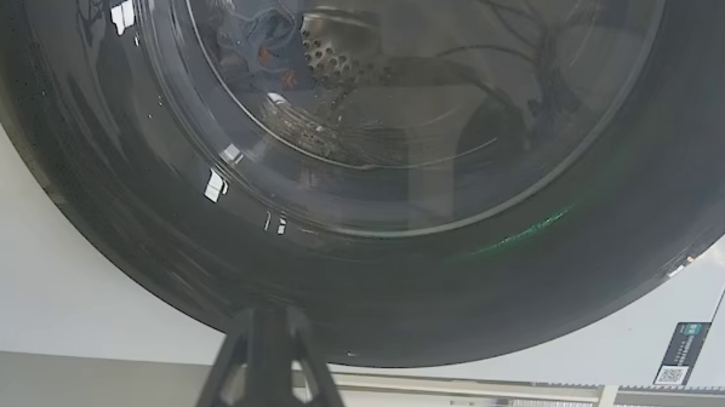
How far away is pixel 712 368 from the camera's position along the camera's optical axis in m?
0.45

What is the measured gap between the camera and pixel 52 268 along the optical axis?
44.5 cm

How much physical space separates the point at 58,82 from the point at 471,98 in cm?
24.0

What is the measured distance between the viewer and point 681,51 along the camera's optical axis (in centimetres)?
32.6

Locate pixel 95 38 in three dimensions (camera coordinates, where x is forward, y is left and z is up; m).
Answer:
(0.326, 0.151, 0.094)

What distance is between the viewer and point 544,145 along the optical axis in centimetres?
36.6

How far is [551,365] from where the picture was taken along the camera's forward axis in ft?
1.52

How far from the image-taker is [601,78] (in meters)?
0.35

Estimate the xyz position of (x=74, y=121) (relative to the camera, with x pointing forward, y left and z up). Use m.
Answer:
(0.333, 0.167, 0.048)

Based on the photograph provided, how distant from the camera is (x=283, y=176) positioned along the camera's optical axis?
0.41m

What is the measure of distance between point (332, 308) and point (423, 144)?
121 millimetres

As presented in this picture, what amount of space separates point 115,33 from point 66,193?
10.5cm

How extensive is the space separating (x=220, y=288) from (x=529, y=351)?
0.762 feet

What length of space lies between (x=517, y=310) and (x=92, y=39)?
0.990ft

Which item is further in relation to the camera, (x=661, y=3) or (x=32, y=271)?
(x=32, y=271)

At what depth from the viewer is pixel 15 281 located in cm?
45.4

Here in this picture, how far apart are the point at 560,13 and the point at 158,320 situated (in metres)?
0.36

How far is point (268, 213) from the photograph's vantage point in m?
0.39

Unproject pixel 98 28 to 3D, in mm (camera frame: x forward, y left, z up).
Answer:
(326, 149, 100)

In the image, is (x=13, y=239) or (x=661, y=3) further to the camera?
(x=13, y=239)
